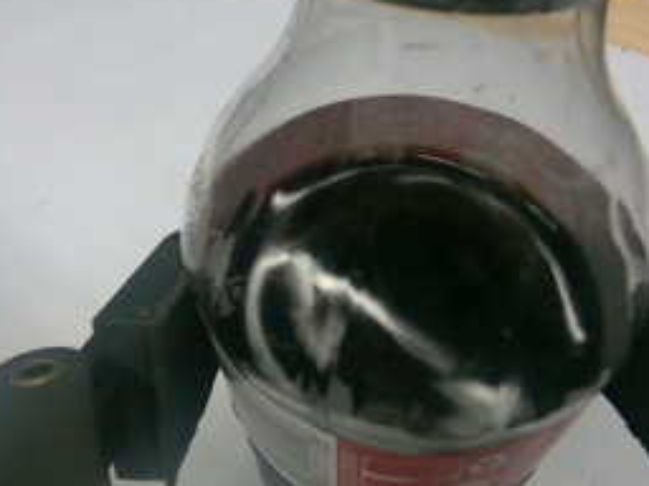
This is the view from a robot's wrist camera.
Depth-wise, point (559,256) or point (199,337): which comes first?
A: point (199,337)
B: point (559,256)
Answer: B
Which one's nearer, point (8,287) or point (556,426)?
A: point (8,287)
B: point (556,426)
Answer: B
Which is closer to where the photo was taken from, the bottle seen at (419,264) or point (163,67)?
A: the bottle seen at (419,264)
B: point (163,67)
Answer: A
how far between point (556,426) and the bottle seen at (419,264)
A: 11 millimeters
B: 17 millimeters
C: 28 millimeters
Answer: C
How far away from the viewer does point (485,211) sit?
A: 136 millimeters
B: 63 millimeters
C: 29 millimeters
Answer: B
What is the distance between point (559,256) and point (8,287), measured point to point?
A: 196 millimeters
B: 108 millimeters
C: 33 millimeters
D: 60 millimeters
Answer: A
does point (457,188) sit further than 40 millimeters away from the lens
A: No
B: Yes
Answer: B
